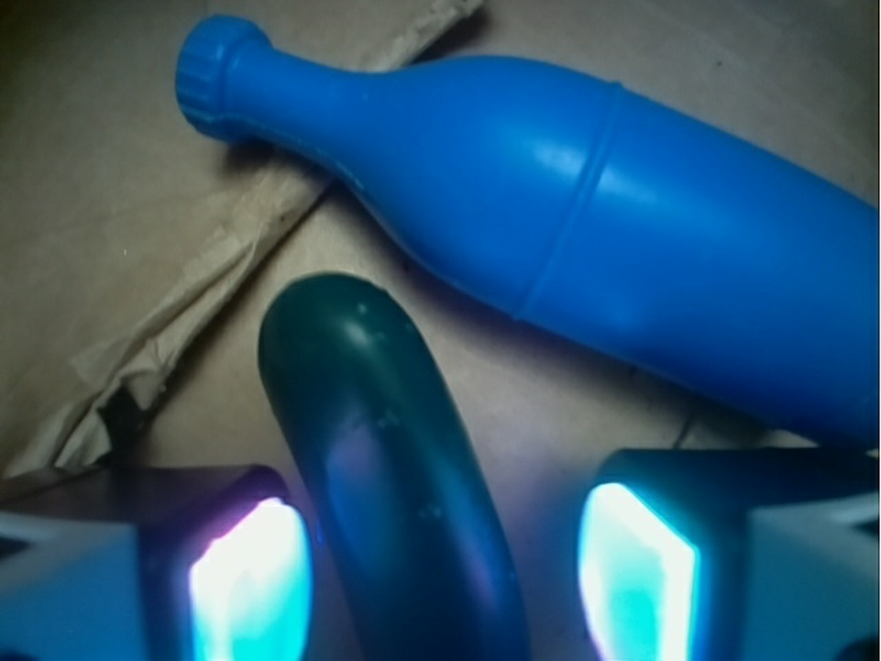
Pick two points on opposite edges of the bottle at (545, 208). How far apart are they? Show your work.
True size: about 3.1 cm
Edge pixels: (503, 310), (599, 80)
Apparent size = sqrt((599 - 503)^2 + (310 - 80)^2) = 249 px
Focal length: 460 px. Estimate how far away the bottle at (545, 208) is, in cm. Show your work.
Distance from the camera = focal length * true size / apparent size = 460 * 3.1 / 249 = 5.7 cm
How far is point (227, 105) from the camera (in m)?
0.062
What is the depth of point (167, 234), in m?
0.075
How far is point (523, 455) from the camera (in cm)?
7.6
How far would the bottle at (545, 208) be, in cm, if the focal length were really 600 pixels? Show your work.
Distance from the camera = focal length * true size / apparent size = 600 * 3.1 / 249 = 7.5 cm
